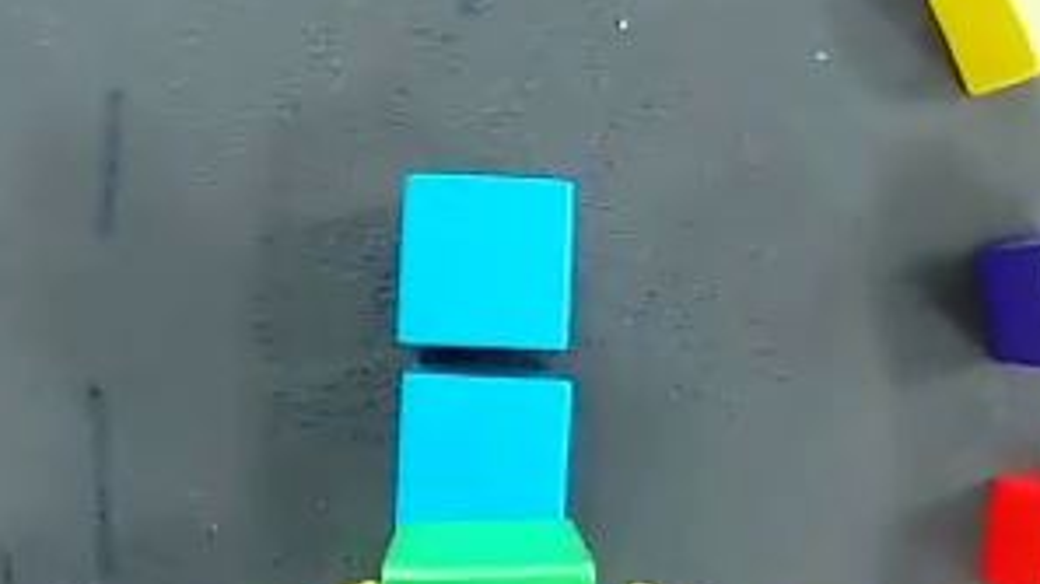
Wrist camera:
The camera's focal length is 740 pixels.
The breadth of the small light-blue plastic-looking cube located at (481, 239) is about 3cm.
